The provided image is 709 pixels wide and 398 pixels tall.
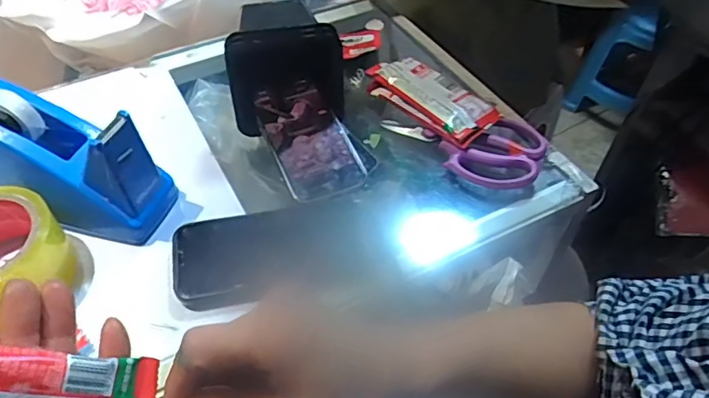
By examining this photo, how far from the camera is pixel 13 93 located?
0.429m

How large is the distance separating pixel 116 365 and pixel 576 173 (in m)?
0.437

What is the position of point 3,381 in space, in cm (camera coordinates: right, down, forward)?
(-13.3, 6.9, 19.8)

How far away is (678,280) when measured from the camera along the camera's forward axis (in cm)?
36.8

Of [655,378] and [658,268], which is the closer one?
[655,378]

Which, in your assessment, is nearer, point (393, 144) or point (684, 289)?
point (684, 289)

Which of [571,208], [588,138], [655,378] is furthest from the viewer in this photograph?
[588,138]

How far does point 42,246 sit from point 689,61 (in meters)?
0.862

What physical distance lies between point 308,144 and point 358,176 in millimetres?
59

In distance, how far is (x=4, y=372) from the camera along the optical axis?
0.199 meters

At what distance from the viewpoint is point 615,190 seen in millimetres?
976

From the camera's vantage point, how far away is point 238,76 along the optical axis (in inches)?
20.60

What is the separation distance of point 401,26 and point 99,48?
0.443 m

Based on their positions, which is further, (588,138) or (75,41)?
(588,138)

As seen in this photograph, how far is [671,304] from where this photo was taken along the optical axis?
343 millimetres

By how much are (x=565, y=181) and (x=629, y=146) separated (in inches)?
19.91

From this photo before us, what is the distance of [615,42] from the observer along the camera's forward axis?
62.82 inches

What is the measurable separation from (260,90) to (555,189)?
298mm

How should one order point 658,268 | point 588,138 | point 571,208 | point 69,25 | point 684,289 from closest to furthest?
point 684,289, point 571,208, point 69,25, point 658,268, point 588,138

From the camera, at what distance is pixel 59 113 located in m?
0.453

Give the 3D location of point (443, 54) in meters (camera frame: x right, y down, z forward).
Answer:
(0.104, -0.169, 0.647)

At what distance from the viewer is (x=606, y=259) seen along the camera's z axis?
0.929m

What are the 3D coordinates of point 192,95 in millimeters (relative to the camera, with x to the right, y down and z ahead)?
(-185, -118, 611)
